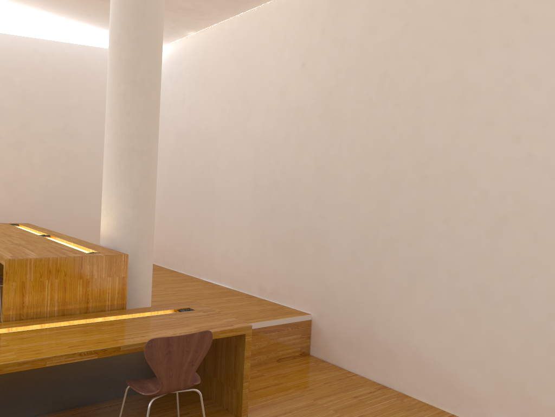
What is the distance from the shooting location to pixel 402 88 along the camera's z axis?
3.73 m

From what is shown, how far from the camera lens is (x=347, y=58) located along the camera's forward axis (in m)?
4.20

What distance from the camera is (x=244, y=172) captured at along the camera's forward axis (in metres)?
5.39

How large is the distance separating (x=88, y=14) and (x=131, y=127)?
3.03 meters

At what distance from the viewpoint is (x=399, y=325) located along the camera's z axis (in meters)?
3.70

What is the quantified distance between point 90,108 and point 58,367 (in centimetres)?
453

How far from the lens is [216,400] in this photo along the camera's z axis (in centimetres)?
330

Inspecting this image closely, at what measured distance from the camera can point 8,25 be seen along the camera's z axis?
613 centimetres

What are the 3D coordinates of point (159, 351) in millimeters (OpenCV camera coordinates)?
(-594, 719, 2421)

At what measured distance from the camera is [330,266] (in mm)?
4290

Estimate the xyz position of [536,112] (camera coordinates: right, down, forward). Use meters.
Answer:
(1.59, -0.59, 2.95)

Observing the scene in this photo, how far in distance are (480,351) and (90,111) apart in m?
5.76

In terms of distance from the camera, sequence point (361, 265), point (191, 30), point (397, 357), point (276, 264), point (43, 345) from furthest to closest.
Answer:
point (191, 30) > point (276, 264) > point (361, 265) > point (397, 357) > point (43, 345)

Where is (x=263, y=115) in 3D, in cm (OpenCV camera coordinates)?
(-15, -99, 514)

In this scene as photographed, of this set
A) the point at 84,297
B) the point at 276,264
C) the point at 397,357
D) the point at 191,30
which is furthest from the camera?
the point at 191,30

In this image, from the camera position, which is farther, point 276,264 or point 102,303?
point 276,264

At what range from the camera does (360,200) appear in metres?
4.05

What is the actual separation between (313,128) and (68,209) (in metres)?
3.87

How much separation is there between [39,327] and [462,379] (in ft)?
9.03

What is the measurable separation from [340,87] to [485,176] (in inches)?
63.2

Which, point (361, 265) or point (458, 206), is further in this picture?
point (361, 265)

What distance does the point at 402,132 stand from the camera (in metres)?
3.73

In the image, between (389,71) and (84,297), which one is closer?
(84,297)
